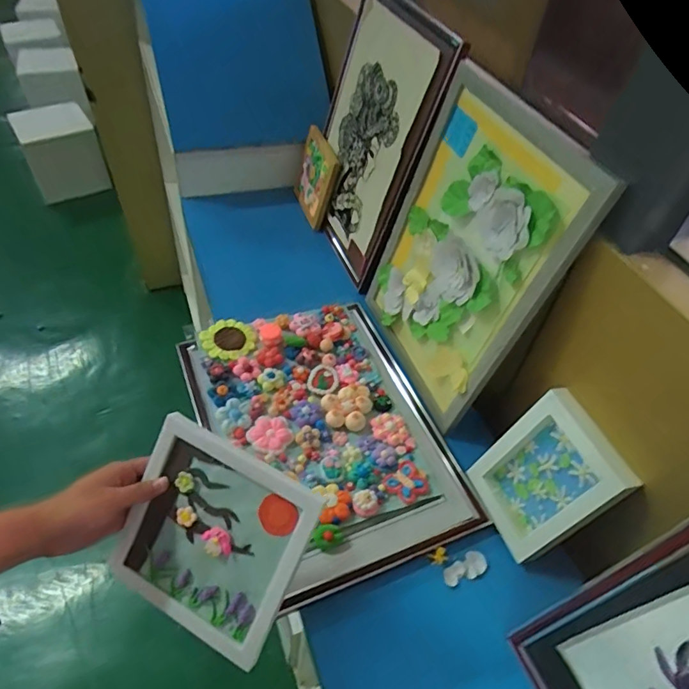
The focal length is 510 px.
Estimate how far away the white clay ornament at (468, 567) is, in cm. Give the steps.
Edge pixels: (445, 584), (484, 556)
Real span ≈ 5.9 cm
Span in the image = √((484 − 445)² + (584 − 556)²) = 48 px
Distance from the camera = focal length × real span ÷ span in the image = 510 × 5.9 ÷ 48 = 62.7 cm
